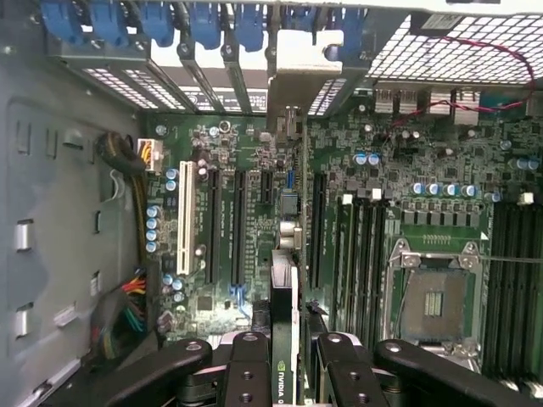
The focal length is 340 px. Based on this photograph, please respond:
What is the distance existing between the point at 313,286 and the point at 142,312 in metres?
0.130

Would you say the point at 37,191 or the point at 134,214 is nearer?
the point at 37,191

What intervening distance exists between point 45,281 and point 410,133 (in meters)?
0.257

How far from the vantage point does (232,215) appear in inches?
10.38

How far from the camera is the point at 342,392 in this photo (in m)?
0.078

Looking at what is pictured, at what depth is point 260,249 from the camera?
0.265 m

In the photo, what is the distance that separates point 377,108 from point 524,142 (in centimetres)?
12.5

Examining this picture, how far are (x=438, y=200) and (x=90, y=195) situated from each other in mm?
248

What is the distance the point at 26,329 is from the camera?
14.7 centimetres

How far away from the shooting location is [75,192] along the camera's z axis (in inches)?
7.20

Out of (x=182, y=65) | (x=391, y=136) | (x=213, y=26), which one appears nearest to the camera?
(x=213, y=26)

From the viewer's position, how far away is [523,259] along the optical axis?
0.261m

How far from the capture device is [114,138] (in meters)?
0.206

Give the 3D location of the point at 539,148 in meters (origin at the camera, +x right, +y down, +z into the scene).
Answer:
(0.212, -0.046, 0.261)

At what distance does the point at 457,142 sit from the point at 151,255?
25.7 cm

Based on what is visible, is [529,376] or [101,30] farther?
[529,376]

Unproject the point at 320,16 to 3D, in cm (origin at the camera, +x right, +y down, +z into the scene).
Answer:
(2.0, -7.7, 13.3)

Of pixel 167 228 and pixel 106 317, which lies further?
pixel 167 228

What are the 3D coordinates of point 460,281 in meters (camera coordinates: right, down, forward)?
(0.150, 0.059, 0.263)

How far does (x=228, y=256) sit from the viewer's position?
10.43 inches

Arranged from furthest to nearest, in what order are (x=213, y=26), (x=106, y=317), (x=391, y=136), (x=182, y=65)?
(x=391, y=136)
(x=106, y=317)
(x=182, y=65)
(x=213, y=26)

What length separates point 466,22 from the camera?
135mm
